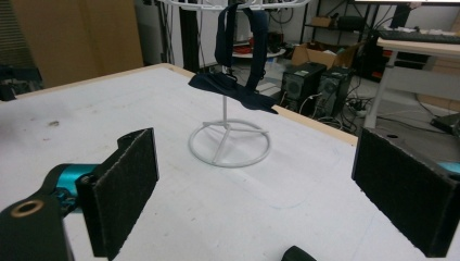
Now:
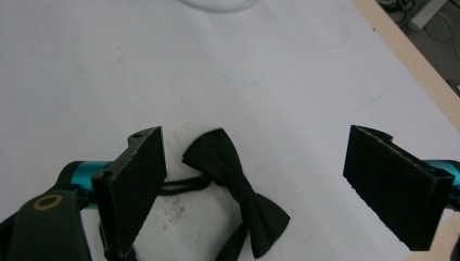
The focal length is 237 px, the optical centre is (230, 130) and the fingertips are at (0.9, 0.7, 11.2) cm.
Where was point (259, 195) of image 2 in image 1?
out of view
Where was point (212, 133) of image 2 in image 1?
[289, 250]
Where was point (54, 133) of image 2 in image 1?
out of view
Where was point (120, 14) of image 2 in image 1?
[182, 187]
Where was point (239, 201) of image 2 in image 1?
out of view
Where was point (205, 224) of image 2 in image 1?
out of view
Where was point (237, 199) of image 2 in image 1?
out of view
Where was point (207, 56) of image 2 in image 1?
[255, 196]
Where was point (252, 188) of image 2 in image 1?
out of view
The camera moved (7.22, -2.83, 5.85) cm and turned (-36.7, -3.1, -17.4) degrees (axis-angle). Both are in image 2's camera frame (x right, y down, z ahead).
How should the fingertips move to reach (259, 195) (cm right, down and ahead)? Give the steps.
Match in image 1: out of view, so can't triangulate
Depth ≈ 18.1 cm
Right of the camera = (x - centre x) * depth / focal length = (259 - 230) * 18.1 / 237 = 2.2 cm
Down from the camera = (y - centre y) * depth / focal length = (195 - 130) * 18.1 / 237 = 5.0 cm
From the fingertips = (right, down, depth) - fingertips = (2.2, 5.0, 18.1) - (0.9, 0.7, 11.2) = (1.3, 4.3, 6.9) cm
If I closed now, would that point be between the fingertips? no
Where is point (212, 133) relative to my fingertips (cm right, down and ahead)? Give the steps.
Match in image 1: (289, 250)
Lens distortion: small
With the camera's turn undone = (289, 250) rotated by (36.7, 3.1, 17.4) degrees = (283, 104)
Disparity in x = 283 - 212 = 71 px
Pixels from centre = 283 - 230 = 53 px
Depth = (focal length * move right - pixels from centre * move ahead) / disparity = (237 * 7.22 - 53 * 5.85) / 71 = (1711.14 - 310.05) / 71 = 1401.09 / 71 = 19.7 cm
Right of the camera = (x - centre x) * depth / focal length = (212 - 230) * 19.7 / 237 = -1.5 cm
Down from the camera = (y - centre y) * depth / focal length = (133 - 130) * 19.7 / 237 = 0.2 cm
From the fingertips = (right, down, depth) - fingertips = (-1.5, 0.2, 19.7) - (0.9, 0.7, 11.2) = (-2.4, -0.5, 8.5) cm
If I closed now, would that point be between the fingertips? no
